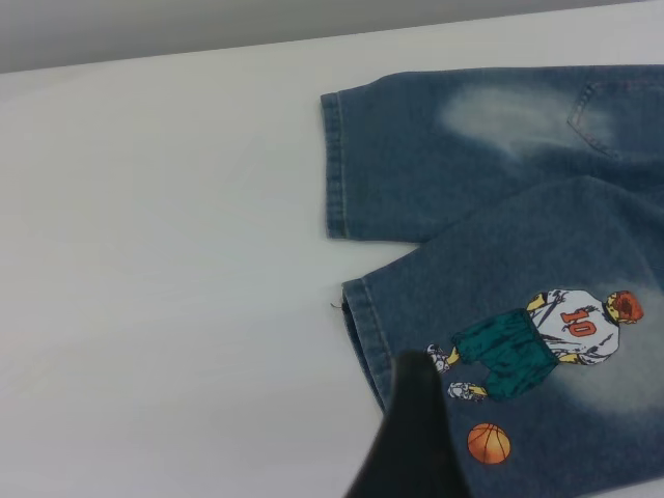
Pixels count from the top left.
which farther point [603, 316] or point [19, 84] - Point [19, 84].
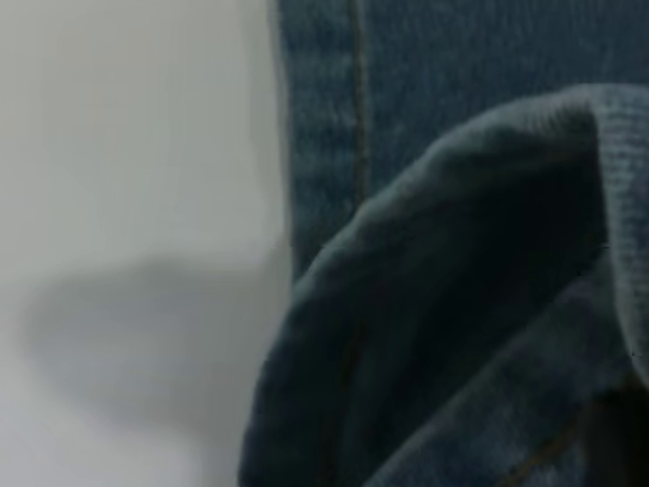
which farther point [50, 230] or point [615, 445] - Point [50, 230].
